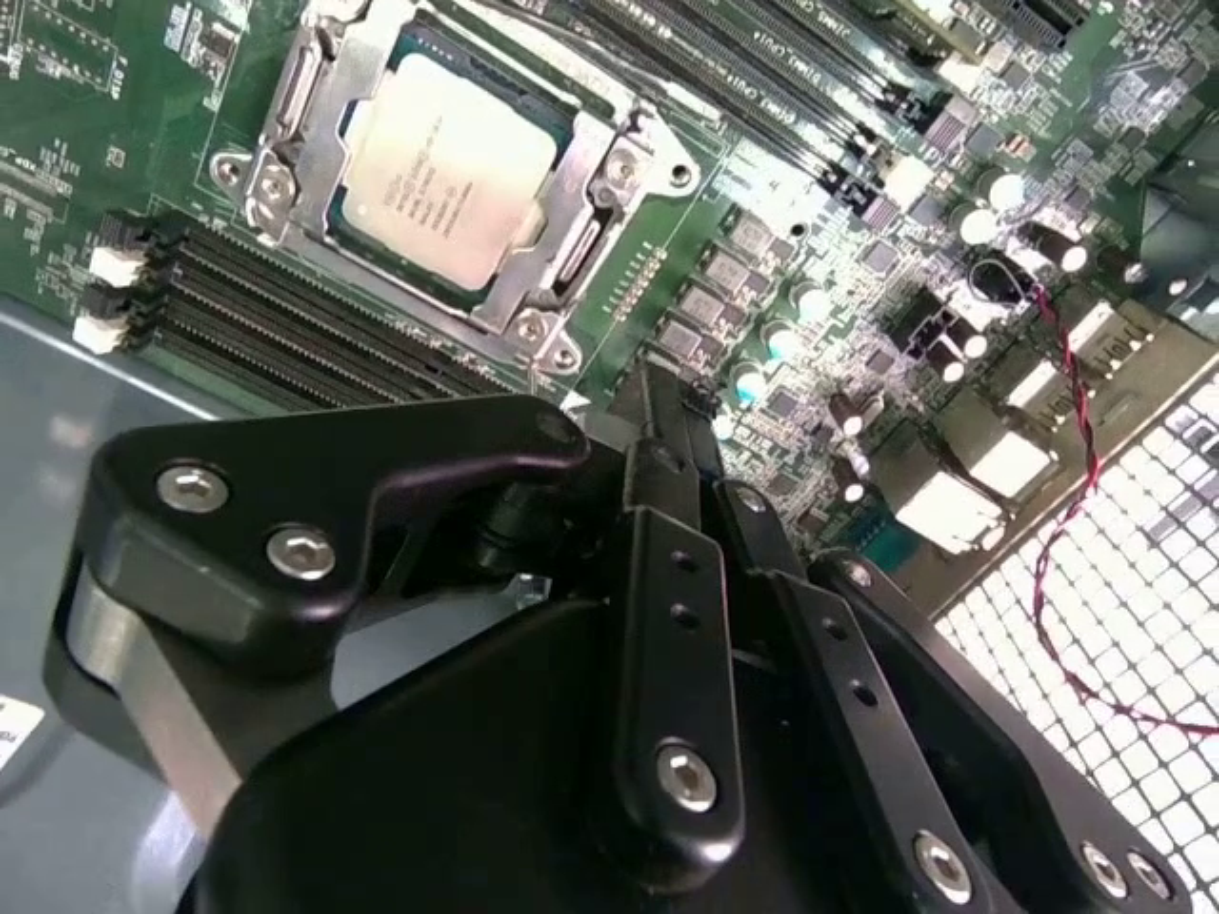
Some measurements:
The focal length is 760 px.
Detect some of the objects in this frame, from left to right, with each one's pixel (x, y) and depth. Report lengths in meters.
black memory slot: [200, 290], 0.194 m
black memory slot: [218, 358], 0.204 m
black memory slot: [296, 374], 0.208 m
black memory slot: [301, 301], 0.196 m
black memory slot: [675, 42], 0.164 m
cylindrical capacitor: [749, 381], 0.198 m
black memory slot: [770, 44], 0.163 m
cylindrical capacitor: [779, 337], 0.192 m
cylindrical capacitor: [812, 301], 0.187 m
cylindrical capacitor: [844, 414], 0.201 m
green motherboard: [850, 206], 0.170 m
cylindrical capacitor: [852, 488], 0.209 m
cylindrical capacitor: [941, 357], 0.193 m
cylindrical capacitor: [968, 339], 0.187 m
cylindrical capacitor: [976, 225], 0.176 m
cylindrical capacitor: [995, 277], 0.180 m
cylindrical capacitor: [1004, 191], 0.172 m
cylindrical capacitor: [1067, 254], 0.175 m
cylindrical capacitor: [1117, 263], 0.179 m
white metal mesh: [1134, 583], 0.156 m

